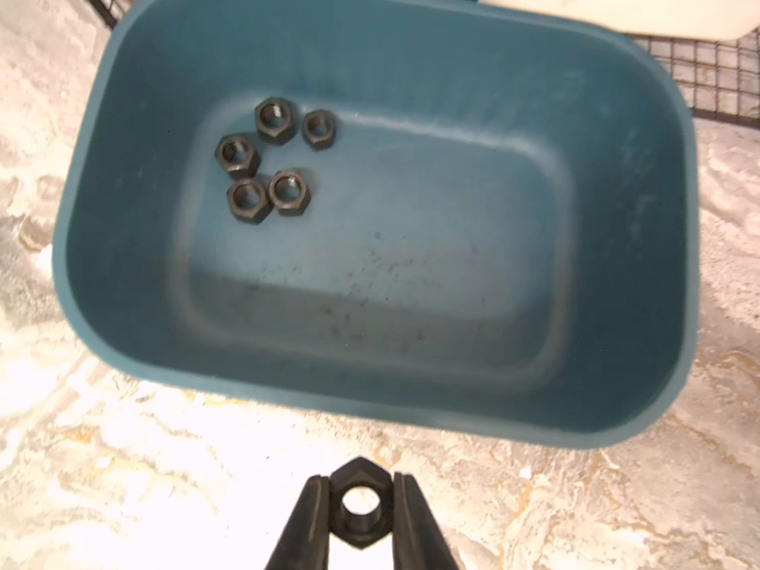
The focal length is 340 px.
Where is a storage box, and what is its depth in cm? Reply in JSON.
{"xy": [423, 262], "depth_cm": 19.7}
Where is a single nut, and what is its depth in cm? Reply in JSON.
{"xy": [361, 526], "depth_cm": 9.4}
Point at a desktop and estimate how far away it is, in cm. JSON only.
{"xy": [107, 473], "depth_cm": 17.8}
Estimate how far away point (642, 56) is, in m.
0.147
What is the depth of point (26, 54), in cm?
21.5
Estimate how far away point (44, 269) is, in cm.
19.4
